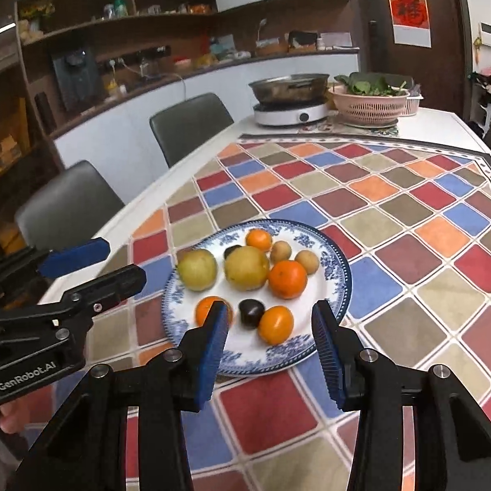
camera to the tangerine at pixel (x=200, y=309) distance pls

It's 0.24 metres away.

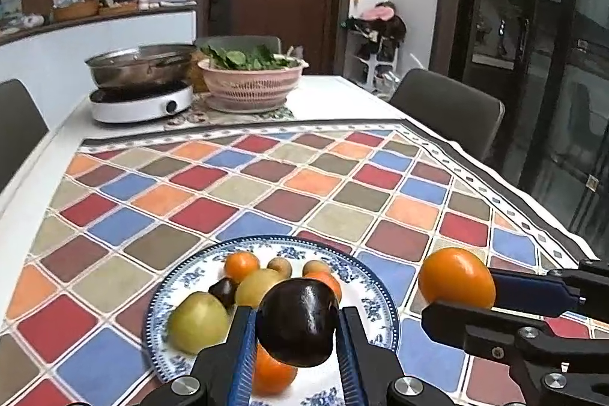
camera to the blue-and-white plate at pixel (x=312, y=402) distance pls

It's 0.24 metres away.

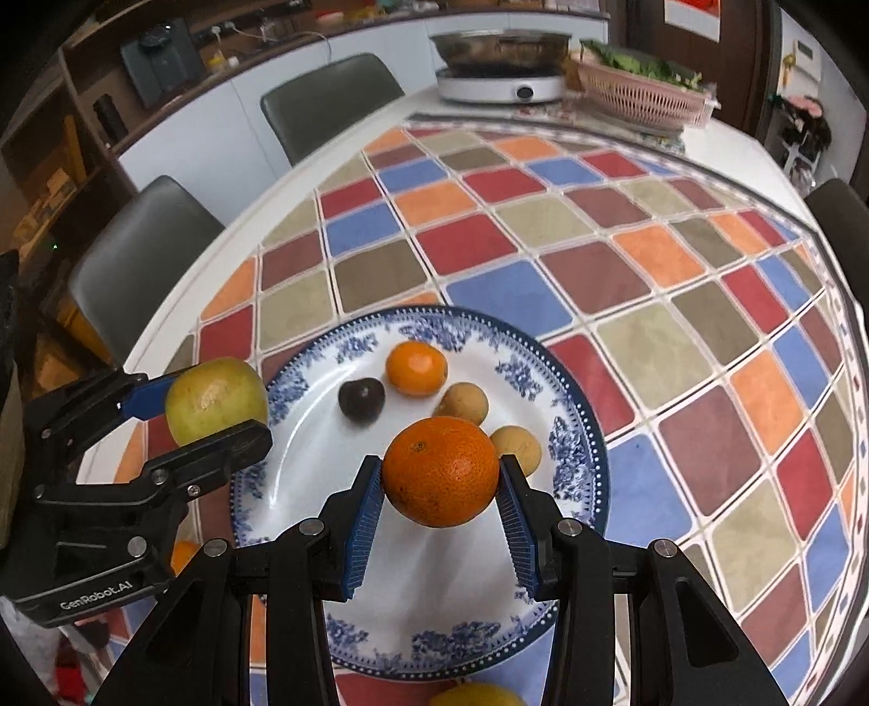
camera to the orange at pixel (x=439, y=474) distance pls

It's 0.10 metres away.

